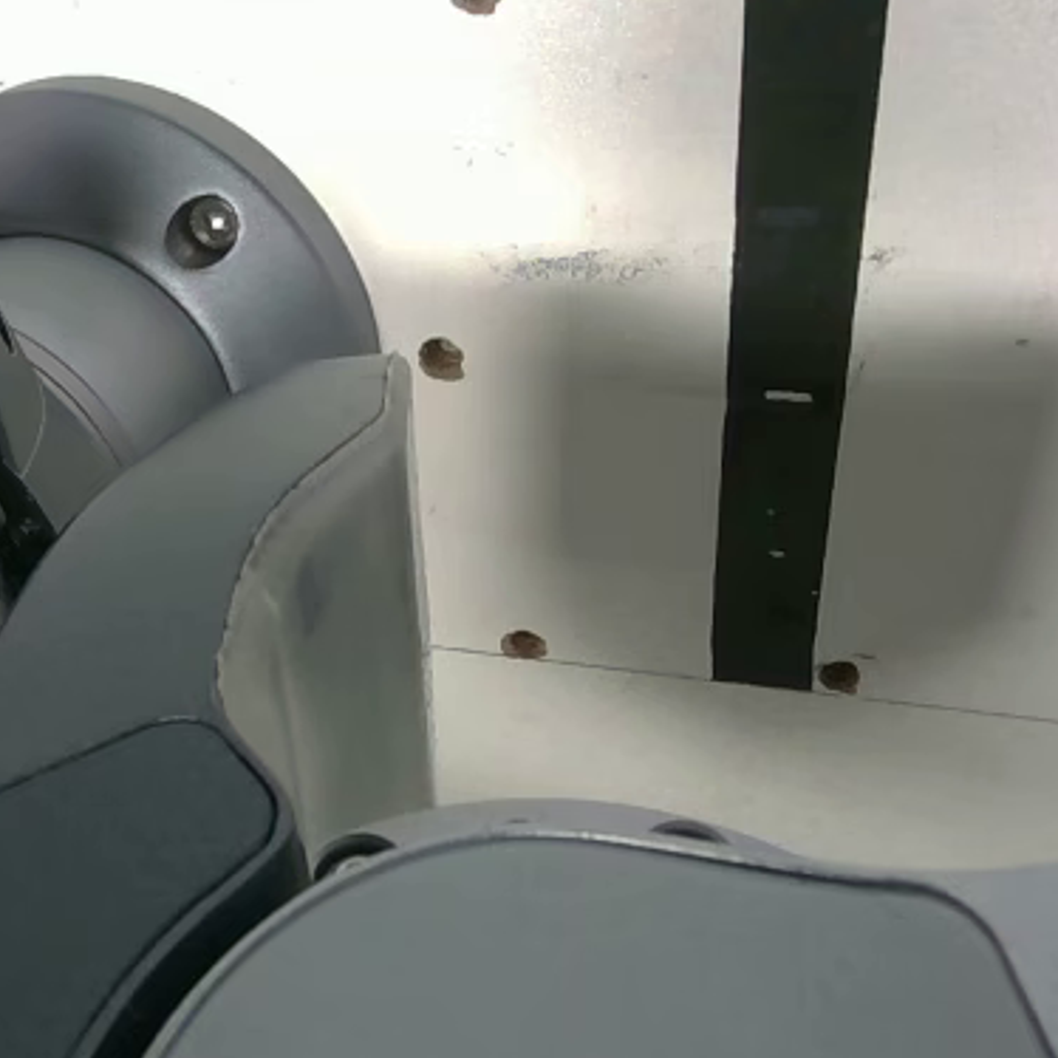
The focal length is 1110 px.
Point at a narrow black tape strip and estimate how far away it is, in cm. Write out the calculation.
Location: (807, 270)
Edges: (734, 271), (858, 285)
Size in the image = sqrt((858 - 734)^2 + (285 - 271)^2) = 125 px
True size: about 2.0 cm
Distance from the camera = focal length * true size / size in the image = 1110 * 2.0 / 125 = 17.8 cm
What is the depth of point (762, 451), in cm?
20.1
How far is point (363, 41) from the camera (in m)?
0.182
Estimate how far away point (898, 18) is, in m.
0.159
